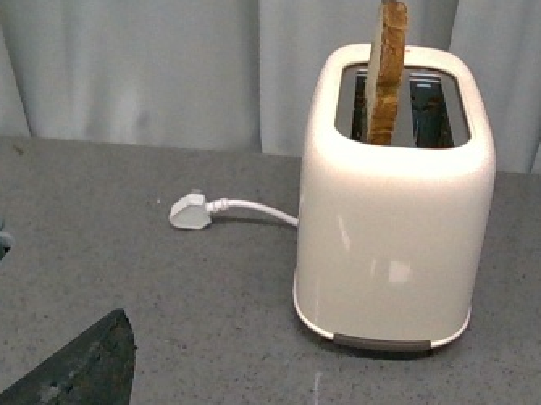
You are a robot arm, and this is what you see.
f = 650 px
Is the spot at x=70, y=208 farther from the camera than the spot at x=493, y=289, or is it the other way around? the spot at x=70, y=208
farther from camera: the spot at x=105, y=247 or the spot at x=171, y=154? the spot at x=171, y=154
Depth to the spot at x=231, y=36, please. I need it in cm. Roughly is fine. Spell it out. sixty-eight centimetres
Depth to the spot at x=469, y=23, please. I need it in cm. Roughly is fine. Spell it out. sixty-two centimetres
How far do you reckon the spot at x=231, y=36 is from the spot at x=493, y=289? I need it in cm. Roughly is fine. Spell it out. thirty-seven centimetres
Any idea how far the spot at x=469, y=23 is from the spot at x=70, y=208? I need it in cm. Roughly is fine. Spell it out. forty-three centimetres
